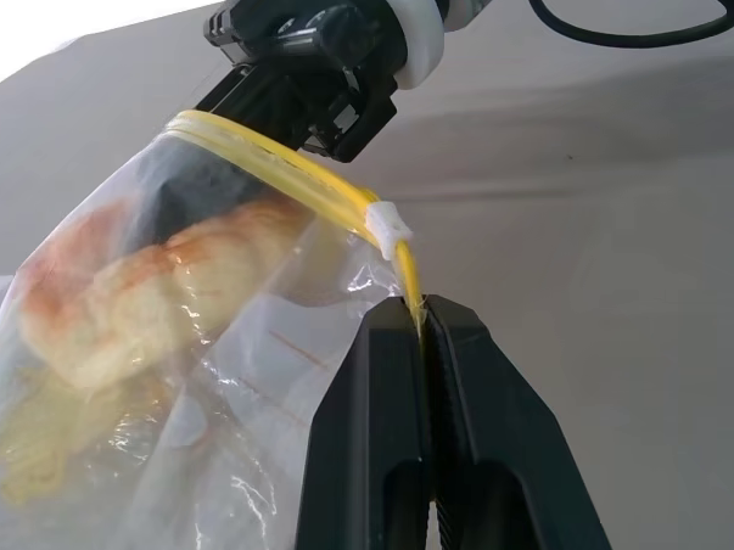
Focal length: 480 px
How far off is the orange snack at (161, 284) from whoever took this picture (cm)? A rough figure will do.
13 cm or so.
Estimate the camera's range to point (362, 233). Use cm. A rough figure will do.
10 cm from the camera.
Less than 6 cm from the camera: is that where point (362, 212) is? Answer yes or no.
No
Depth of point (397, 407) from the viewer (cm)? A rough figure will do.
The camera is 6 cm from point (397, 407).
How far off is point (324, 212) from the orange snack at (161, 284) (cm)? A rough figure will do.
My estimate is 5 cm.
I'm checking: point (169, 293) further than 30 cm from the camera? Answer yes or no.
No
